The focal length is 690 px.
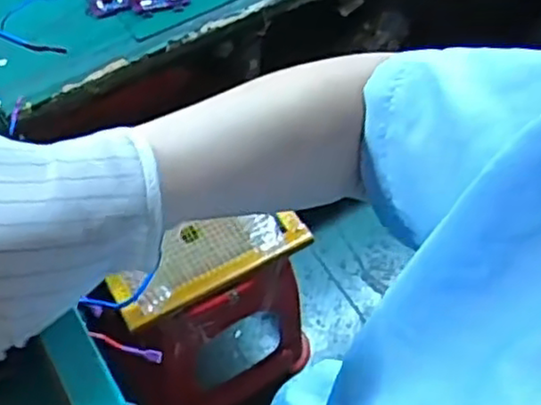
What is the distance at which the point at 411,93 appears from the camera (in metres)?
0.370

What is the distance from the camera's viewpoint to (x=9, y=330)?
0.283m

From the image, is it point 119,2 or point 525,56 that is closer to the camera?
point 525,56

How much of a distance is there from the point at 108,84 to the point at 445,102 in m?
0.850

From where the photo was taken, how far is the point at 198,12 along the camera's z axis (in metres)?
1.145

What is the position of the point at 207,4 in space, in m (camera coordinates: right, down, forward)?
(-0.108, -0.337, 1.153)

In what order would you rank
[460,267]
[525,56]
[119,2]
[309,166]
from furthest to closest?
[119,2]
[309,166]
[525,56]
[460,267]

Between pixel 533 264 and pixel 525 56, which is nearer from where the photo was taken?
pixel 533 264

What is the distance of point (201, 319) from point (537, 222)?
0.932 m

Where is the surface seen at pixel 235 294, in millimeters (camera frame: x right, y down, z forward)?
(-61, 156, 1174)

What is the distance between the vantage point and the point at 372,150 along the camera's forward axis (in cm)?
38.4

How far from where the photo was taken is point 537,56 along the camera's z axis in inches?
13.19

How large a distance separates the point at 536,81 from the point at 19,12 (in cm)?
96.4

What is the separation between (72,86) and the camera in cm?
105.9

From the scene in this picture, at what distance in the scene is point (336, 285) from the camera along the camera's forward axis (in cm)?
168.3

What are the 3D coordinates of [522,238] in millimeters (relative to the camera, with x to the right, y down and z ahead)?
(98, 14, 284)

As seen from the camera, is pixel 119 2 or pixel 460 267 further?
pixel 119 2

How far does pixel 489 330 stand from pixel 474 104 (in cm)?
11.1

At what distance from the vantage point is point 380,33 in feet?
6.344

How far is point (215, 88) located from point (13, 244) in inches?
42.17

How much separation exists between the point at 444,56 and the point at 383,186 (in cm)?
7.7

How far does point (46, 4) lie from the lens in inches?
43.11

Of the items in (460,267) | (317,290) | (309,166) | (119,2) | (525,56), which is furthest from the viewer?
(317,290)
